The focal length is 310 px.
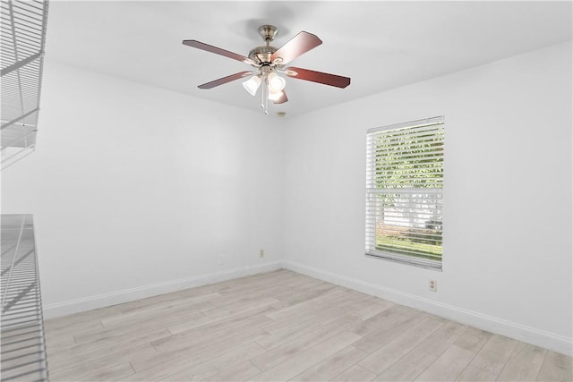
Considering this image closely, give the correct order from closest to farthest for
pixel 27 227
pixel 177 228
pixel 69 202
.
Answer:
pixel 27 227 < pixel 69 202 < pixel 177 228

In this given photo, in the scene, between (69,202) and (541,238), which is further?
(69,202)

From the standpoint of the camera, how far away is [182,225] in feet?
12.2

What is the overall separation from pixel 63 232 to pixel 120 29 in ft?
6.31

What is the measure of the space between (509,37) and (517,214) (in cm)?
140

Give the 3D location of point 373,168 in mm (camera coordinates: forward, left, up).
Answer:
(3709, -1048, 269)

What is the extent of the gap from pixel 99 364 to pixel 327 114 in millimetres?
3565

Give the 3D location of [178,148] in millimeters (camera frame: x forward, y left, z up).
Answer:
(3674, 1283, 511)

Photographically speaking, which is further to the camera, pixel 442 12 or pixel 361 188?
pixel 361 188

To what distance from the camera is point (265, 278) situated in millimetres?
4215

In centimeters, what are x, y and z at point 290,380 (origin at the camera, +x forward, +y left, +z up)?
(200, -3, -123)

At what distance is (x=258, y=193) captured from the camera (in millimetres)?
4492

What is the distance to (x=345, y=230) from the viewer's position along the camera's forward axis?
3947 millimetres

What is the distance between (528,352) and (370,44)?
2684 mm

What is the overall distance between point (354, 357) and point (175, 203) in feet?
8.27

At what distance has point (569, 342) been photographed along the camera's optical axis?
2326 mm

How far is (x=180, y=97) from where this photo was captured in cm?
368

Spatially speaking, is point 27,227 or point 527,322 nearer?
point 27,227

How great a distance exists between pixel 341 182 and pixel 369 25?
83.4 inches

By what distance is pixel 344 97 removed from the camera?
3.77 m

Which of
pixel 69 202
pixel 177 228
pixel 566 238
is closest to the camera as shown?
pixel 566 238

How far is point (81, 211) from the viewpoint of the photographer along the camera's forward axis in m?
3.01

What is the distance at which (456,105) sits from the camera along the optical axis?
9.76ft
